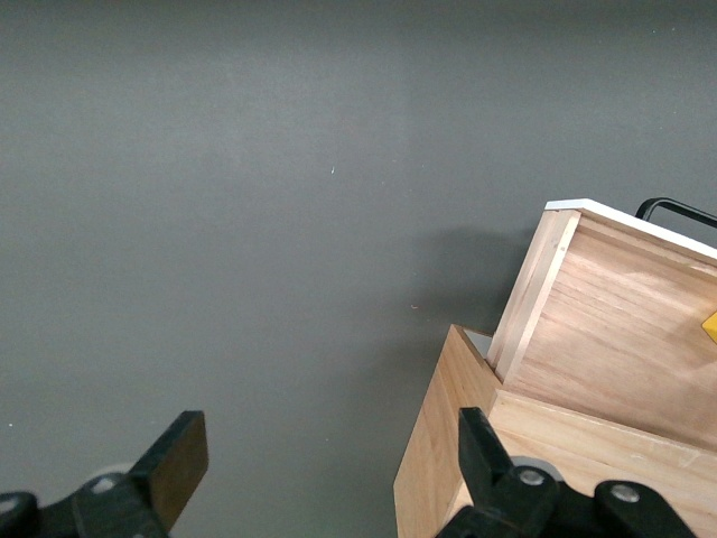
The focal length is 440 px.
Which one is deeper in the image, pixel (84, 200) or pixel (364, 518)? I think pixel (364, 518).
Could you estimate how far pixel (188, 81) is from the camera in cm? 53 centimetres or so.
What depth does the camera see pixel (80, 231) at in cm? Maybe 56 centimetres.
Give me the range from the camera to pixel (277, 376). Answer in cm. That's 60 centimetres.
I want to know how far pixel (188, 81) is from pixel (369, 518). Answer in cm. approx 65 centimetres
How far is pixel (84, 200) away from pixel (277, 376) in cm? About 34 centimetres.
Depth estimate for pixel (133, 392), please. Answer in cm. The camera is 61 centimetres from pixel (133, 392).
